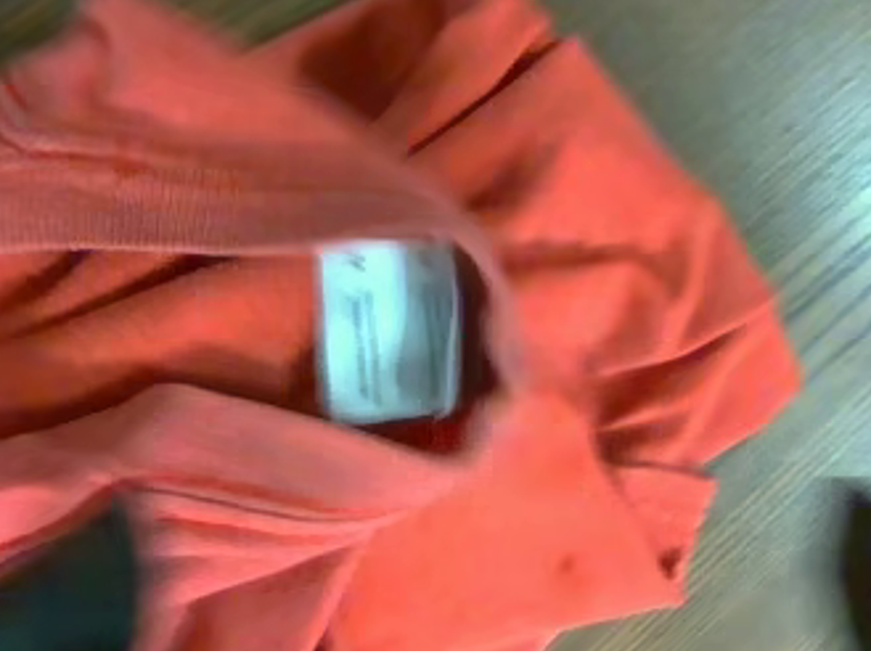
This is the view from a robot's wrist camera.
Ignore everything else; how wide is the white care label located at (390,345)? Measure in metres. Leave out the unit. 0.026
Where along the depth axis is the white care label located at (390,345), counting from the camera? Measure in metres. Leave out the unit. 0.162
